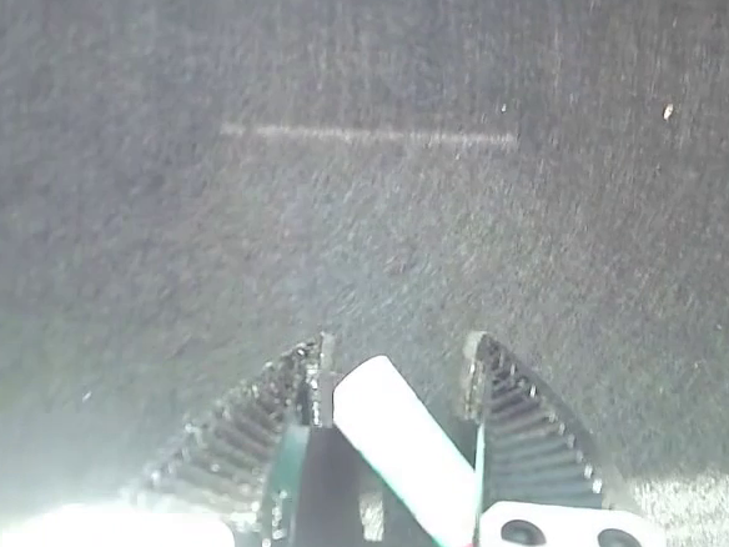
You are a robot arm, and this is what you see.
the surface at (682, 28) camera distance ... 15.6 centimeters
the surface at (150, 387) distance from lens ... 14.2 centimeters
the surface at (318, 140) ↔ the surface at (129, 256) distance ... 5.5 centimeters
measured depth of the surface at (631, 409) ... 16.3 centimeters
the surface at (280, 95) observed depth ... 14.1 centimeters
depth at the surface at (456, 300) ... 15.3 centimeters
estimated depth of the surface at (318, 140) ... 14.3 centimeters
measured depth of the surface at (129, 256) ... 13.8 centimeters
